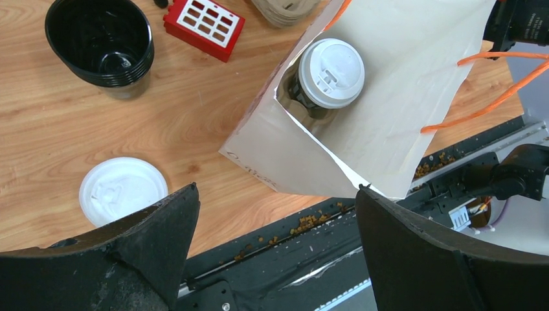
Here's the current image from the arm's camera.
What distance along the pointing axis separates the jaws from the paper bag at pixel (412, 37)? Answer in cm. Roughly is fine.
about 22 cm
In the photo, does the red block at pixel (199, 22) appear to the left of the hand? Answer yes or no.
yes
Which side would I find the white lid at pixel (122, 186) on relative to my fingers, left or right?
left
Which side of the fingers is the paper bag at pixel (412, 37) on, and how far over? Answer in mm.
right by 150 mm
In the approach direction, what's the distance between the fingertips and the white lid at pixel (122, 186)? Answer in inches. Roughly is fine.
about 4 in
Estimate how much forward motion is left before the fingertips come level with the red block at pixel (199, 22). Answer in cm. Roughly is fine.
about 31 cm
